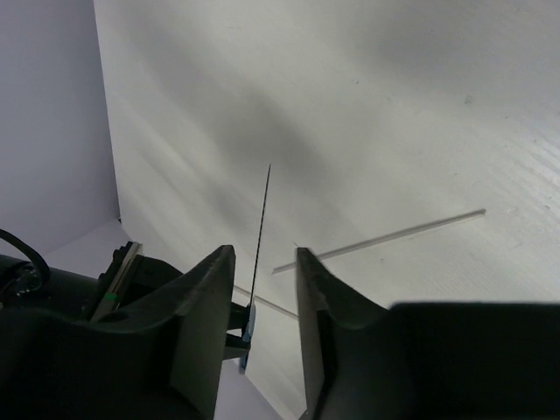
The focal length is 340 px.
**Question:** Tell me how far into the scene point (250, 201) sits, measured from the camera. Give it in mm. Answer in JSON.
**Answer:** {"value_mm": 345}

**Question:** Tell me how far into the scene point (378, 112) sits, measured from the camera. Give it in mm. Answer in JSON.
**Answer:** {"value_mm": 205}

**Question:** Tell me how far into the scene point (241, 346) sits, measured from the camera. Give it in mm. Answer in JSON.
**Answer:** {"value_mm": 200}

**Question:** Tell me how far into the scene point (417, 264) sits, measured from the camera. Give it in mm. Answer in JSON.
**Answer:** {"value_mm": 239}

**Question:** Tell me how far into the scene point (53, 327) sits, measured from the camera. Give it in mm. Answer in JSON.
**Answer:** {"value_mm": 34}

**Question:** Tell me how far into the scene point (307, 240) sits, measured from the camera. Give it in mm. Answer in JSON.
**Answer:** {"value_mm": 311}

